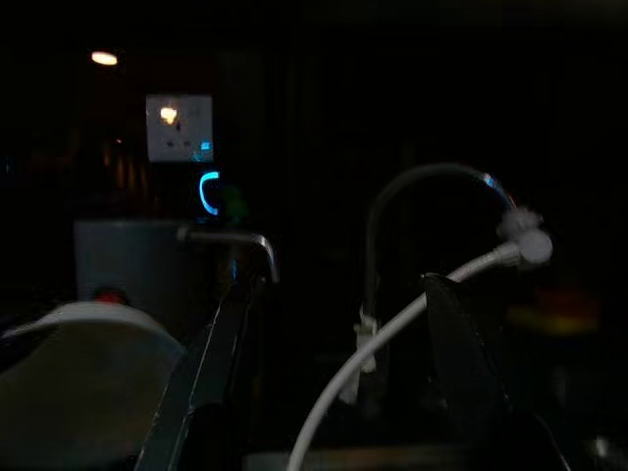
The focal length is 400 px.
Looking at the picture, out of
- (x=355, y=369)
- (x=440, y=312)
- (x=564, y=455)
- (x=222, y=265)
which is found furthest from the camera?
(x=222, y=265)

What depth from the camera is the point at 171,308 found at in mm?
376

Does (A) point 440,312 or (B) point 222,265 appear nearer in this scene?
(A) point 440,312

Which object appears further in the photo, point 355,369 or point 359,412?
point 359,412

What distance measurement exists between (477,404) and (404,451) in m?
0.419

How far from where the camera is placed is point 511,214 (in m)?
0.395

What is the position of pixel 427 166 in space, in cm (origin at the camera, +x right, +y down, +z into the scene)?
(12.1, -6.5, 43.5)

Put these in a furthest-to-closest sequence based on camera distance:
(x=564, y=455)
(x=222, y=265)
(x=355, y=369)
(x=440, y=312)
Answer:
(x=222, y=265), (x=355, y=369), (x=440, y=312), (x=564, y=455)

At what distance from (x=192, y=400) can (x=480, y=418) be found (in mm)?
53

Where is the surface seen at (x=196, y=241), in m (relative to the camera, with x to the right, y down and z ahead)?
(-0.116, 0.016, 0.378)

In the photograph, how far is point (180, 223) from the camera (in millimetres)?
382

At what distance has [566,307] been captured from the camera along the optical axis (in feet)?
1.538

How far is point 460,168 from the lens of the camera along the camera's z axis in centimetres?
42.2

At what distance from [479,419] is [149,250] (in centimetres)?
34.4

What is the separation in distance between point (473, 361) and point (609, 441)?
20.43 inches

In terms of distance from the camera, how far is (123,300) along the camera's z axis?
0.356 m

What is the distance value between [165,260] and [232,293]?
1.007 feet

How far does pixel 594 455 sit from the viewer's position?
433 mm

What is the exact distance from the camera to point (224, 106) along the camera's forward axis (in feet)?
1.659

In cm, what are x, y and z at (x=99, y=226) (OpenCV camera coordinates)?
(-20.0, 0.1, 36.0)

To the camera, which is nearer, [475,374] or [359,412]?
[475,374]

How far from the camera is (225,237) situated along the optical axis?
14.17 inches
